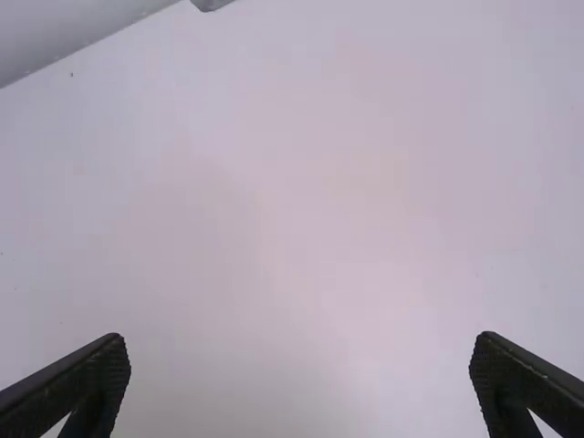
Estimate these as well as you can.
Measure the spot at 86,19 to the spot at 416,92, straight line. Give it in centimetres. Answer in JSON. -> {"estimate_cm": 29.0}
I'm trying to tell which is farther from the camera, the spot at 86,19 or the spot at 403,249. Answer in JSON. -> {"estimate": "spot at 86,19"}
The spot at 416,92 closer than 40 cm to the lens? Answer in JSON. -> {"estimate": true}
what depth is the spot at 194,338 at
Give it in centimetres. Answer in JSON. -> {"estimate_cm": 21.0}
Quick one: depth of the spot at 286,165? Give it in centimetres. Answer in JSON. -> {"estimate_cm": 26.0}
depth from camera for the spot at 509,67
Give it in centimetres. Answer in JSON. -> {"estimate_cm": 31.1}
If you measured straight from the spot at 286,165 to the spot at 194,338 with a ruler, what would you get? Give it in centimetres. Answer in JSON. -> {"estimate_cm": 13.2}
